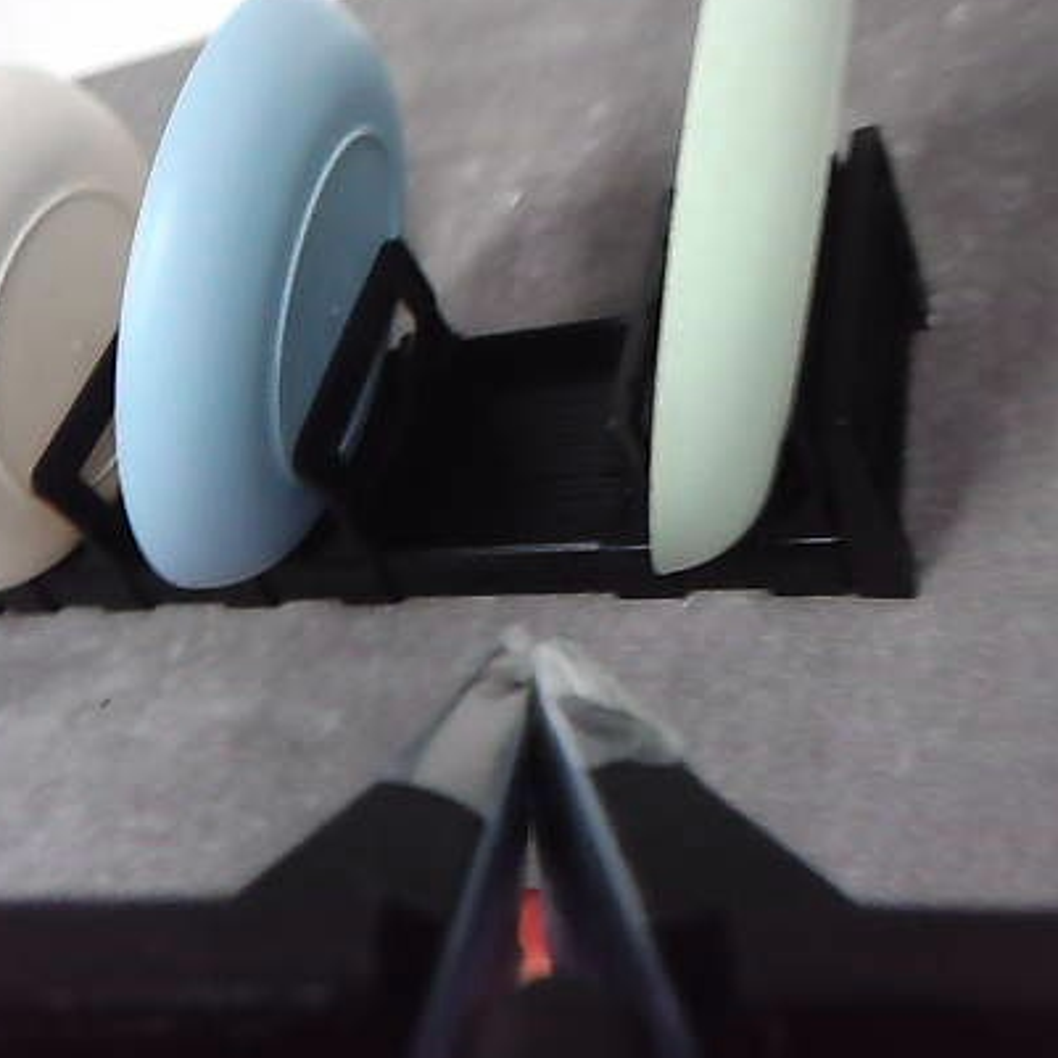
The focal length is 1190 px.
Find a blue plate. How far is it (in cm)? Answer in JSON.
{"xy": [270, 207], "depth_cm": 32.0}
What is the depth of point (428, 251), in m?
0.564
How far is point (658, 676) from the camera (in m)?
0.362
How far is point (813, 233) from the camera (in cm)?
26.0
